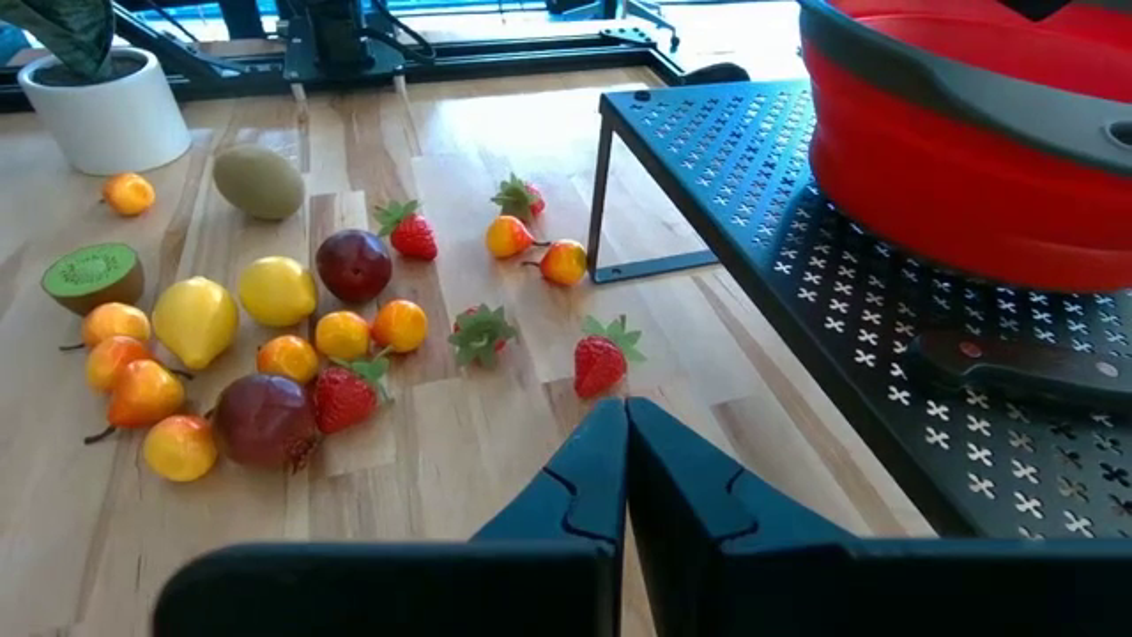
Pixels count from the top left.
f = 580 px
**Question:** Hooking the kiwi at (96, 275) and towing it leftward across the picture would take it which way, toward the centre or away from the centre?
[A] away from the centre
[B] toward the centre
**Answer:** A

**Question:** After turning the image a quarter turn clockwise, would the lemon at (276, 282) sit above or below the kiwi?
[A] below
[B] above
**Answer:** A

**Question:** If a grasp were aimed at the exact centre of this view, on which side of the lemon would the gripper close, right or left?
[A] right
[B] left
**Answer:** A

